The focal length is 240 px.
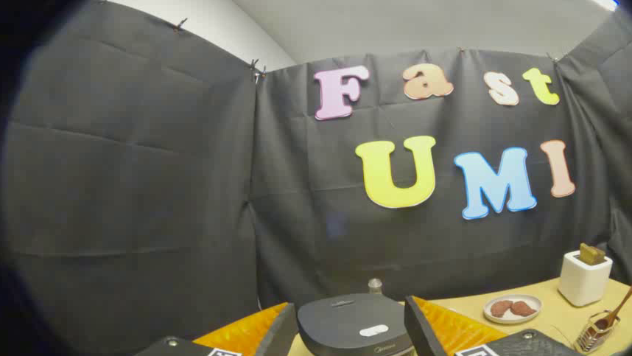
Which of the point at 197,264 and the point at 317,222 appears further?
the point at 317,222

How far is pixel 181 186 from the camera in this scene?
0.855 meters

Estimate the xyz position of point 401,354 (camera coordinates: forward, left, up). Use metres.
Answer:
(0.248, -0.118, -0.312)

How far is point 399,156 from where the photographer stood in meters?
0.947

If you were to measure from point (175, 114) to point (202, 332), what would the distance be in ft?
3.395

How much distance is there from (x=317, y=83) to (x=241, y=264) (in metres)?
1.137

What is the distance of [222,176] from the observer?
1.071 metres

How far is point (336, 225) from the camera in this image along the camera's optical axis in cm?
97.7

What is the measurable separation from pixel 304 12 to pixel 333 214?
300.8 cm

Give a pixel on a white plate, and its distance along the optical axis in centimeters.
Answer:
[512, 307], 42.6 centimeters

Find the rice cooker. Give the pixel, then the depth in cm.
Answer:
[357, 340], 26.1 cm

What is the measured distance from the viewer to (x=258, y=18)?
2487 mm

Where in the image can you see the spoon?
(621, 304)

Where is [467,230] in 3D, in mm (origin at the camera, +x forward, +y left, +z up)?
(787, -609, -243)

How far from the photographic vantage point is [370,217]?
36.93 inches

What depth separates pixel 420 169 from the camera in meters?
0.888

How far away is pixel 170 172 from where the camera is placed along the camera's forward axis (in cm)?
82.0

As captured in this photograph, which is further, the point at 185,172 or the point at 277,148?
the point at 277,148

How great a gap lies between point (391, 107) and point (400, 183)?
16.97 inches

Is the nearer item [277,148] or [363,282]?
[363,282]
